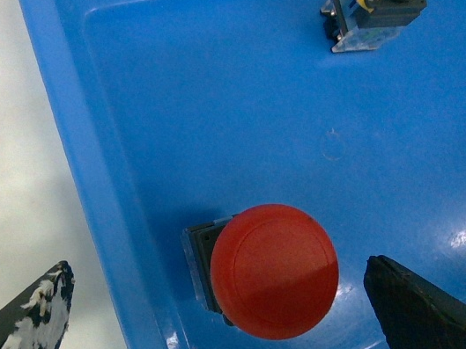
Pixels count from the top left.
width of the red button at [274, 270], in centimetres?
=> 3.7 cm
Estimate the true distance between the red button at [274, 270] and the shallow blue tray at [59, 105]. (in centimetres)
=> 10.3 cm
